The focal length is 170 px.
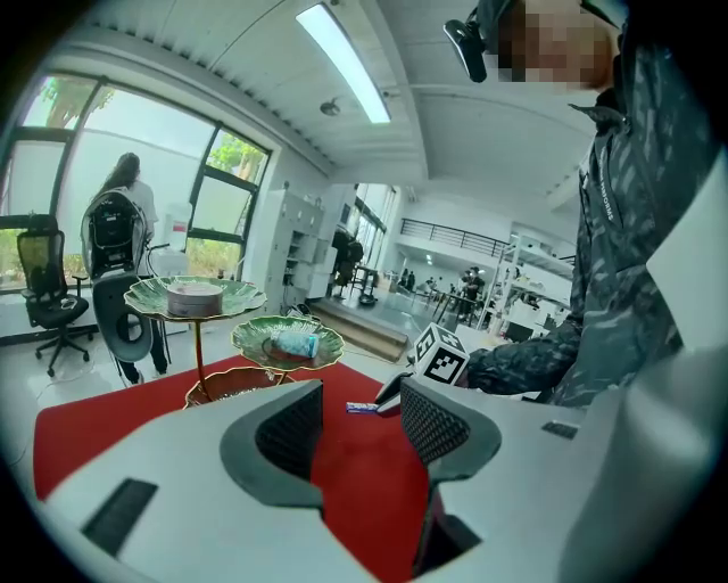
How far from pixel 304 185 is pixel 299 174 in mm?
205

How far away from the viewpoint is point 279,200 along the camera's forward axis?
2.06 m

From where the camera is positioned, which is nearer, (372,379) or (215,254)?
(372,379)

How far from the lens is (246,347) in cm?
23.3

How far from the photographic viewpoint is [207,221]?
1828 mm

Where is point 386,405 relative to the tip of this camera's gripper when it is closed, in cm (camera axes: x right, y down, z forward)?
(3.7, 15.2, 17.3)

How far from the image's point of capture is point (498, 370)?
0.753ft

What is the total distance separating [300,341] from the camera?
29.6cm

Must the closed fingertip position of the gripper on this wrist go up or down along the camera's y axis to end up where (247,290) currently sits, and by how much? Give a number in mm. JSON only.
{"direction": "up", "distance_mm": 59}

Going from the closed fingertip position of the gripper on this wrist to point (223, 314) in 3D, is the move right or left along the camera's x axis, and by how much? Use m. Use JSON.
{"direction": "left", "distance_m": 0.159}

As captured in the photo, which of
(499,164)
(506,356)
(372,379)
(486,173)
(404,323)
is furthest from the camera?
(404,323)

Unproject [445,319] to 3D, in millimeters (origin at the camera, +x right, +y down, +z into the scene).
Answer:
(1917, 576, 3702)

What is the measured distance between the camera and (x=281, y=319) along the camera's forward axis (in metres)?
0.37

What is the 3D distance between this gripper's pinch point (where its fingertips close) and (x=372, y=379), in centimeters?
47.1

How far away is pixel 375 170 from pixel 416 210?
118.98 inches

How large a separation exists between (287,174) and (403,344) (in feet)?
10.65

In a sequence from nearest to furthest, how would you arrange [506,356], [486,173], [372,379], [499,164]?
[506,356] → [372,379] → [499,164] → [486,173]

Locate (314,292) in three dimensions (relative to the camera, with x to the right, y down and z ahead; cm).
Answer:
(-88.4, -4.2, 315.3)

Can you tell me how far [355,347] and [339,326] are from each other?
0.52 metres

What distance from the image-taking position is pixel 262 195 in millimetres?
2239

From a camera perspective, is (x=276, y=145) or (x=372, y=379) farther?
(x=276, y=145)

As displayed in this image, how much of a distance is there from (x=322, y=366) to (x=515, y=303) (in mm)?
2549

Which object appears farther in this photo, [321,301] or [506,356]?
[321,301]

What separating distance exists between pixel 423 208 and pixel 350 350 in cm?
502.2

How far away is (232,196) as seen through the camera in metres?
2.00

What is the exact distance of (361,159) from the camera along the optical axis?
2598 millimetres

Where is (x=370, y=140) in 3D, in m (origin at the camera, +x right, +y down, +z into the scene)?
(0.125, -2.260, 2.029)
